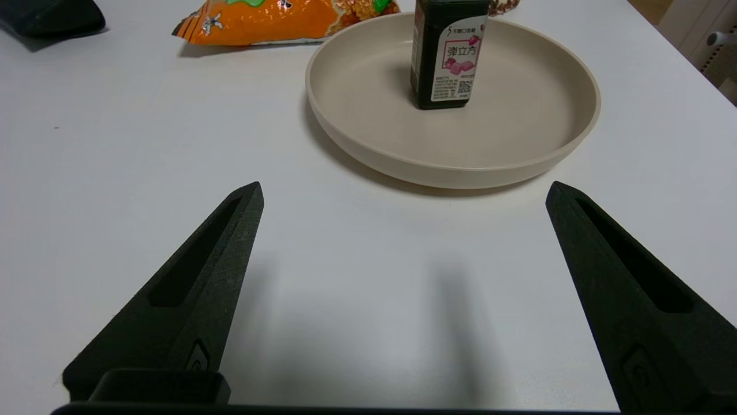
- 3D distance between the point at <154, 102> and the box at pixel <449, 57>: 23.5 centimeters.
- the plate at pixel <375, 109> depth: 29.0 centimeters.
- 3D distance between the point at <502, 312> and the point at <458, 91>: 17.3 centimeters.
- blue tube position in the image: No blue tube in this image.
